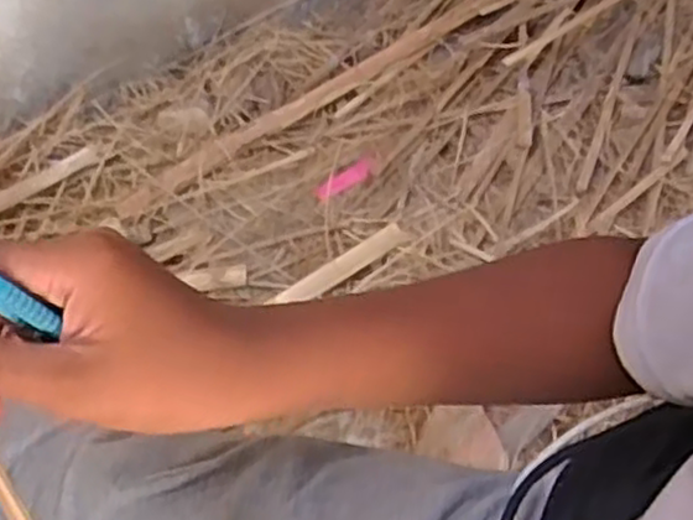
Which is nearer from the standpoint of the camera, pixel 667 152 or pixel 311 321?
pixel 311 321

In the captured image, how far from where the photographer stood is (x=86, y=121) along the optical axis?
1.140 meters

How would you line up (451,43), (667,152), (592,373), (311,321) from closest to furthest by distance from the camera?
(311,321), (592,373), (667,152), (451,43)

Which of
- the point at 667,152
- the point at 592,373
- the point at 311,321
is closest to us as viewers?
the point at 311,321

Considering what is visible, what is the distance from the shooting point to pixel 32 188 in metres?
1.089

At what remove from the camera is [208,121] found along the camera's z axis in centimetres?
112.5

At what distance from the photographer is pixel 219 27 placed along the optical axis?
1198 millimetres

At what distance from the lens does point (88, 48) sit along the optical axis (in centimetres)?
111.2

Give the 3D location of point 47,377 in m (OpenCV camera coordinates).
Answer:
(-0.113, 0.044, 0.333)

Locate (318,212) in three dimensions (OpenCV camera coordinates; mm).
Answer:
(-33, -57, 1057)

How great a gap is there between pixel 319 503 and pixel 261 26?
83.4 cm

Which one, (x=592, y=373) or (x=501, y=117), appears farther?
(x=501, y=117)

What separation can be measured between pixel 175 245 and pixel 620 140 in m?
0.549

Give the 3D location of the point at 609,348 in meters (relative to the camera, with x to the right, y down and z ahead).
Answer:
(0.128, 0.043, 0.424)

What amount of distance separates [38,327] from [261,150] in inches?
30.45

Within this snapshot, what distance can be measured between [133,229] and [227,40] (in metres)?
0.317

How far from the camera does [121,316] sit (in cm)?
33.6

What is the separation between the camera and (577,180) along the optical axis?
103.0 cm

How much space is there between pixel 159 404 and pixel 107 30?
0.868 meters

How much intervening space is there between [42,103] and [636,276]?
90.9 centimetres

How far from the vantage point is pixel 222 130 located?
3.704 feet

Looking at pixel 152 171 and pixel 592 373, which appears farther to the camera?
pixel 152 171

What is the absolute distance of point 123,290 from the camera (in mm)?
340
